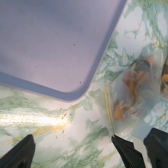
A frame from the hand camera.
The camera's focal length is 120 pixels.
Determine whether the bag at pixel <133, 92> is within 7 inches of the end-effector fingertips.
[A] No
[B] Yes
Answer:
[A]
